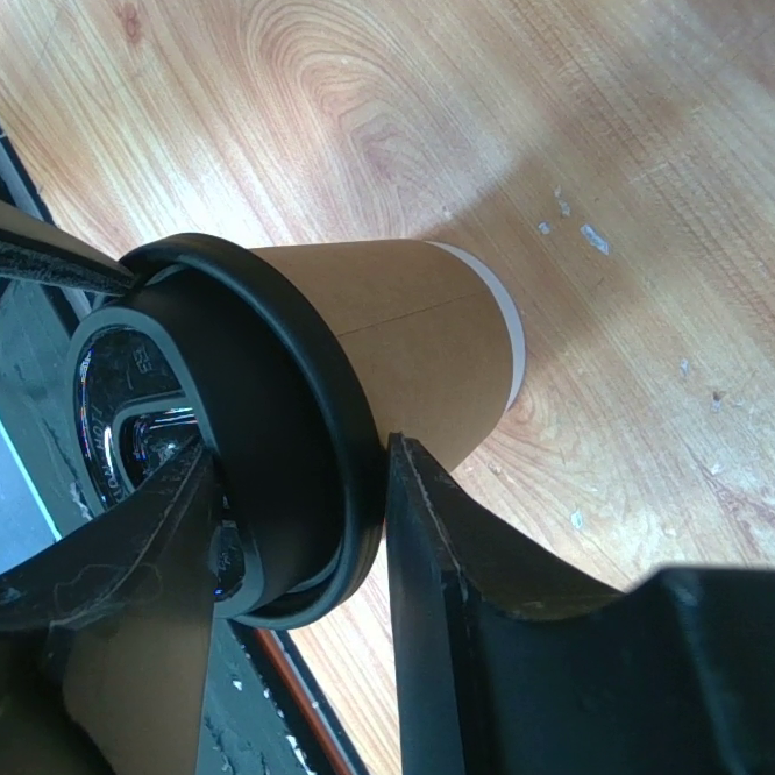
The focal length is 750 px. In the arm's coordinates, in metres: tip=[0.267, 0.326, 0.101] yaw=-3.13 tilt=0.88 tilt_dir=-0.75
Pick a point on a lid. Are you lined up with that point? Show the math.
Lid: at (308, 369)
Spot straight below the gripper: (502, 352)
Gap right in the picture ≈ 0.007 m, after correcting for the viewing angle (in raw pixels, the point is left of the landing spot)
Gap up in the picture ≈ 0.021 m, after correcting for the viewing angle (in raw pixels, the point is below the landing spot)
Picture right, in the arm's axes = (cos(yaw), sin(yaw)) = (cos(-3.13), sin(-3.13)) = (-1.000, -0.012)
Picture up, in the arm's axes = (-sin(yaw), cos(yaw)) = (0.012, -1.000)
Move = gap right × picture right + gap up × picture up = 0.007 × (-1.000, -0.012) + 0.021 × (0.012, -1.000) = (-0.007, -0.021) m
New position = tip + move = (0.267, 0.326) + (-0.007, -0.021) = (0.260, 0.305) m
Length of the move = √((-0.007)² + (-0.021)²) = 0.022 m
Lined up (within 0.02 m)? 0.022 ≥ 0.02, so no
